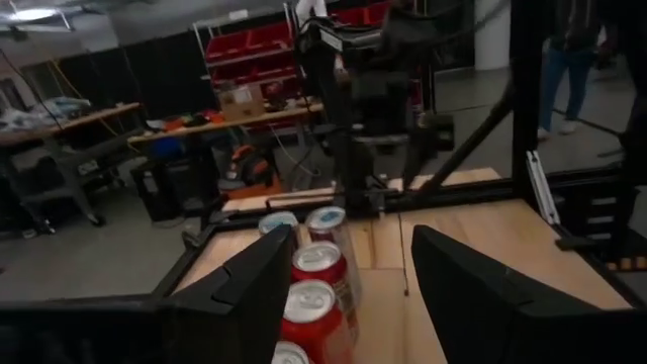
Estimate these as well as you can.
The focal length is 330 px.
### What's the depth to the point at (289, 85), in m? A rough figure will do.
3.4 meters

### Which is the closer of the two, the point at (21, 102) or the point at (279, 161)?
The point at (279, 161)

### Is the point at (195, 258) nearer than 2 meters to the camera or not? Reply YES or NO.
YES

